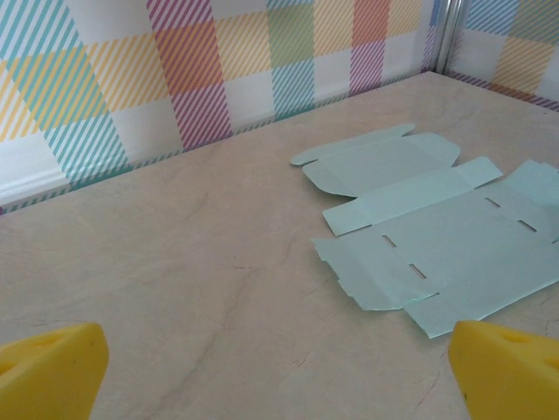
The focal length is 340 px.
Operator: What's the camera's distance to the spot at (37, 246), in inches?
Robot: 15.4 inches
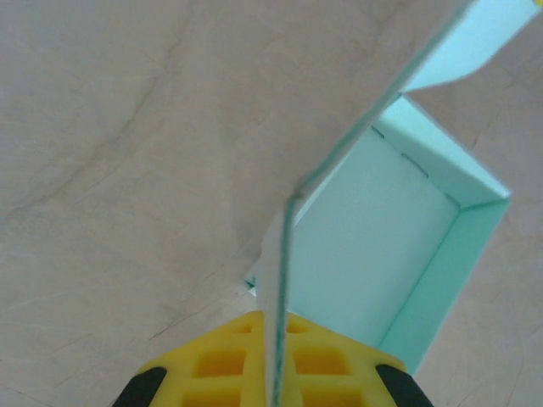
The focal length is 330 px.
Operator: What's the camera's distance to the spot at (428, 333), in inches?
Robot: 8.0 inches
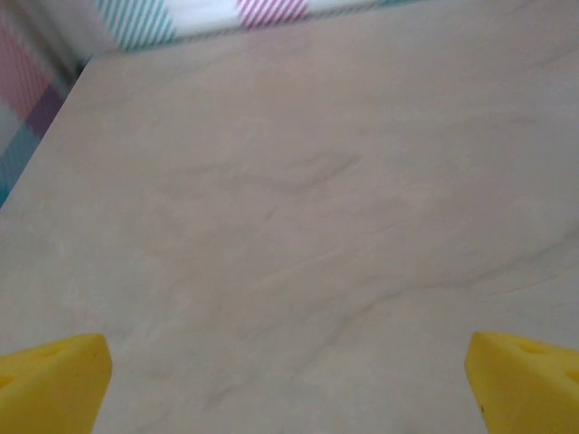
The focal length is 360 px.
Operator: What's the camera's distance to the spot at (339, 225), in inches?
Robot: 9.8 inches
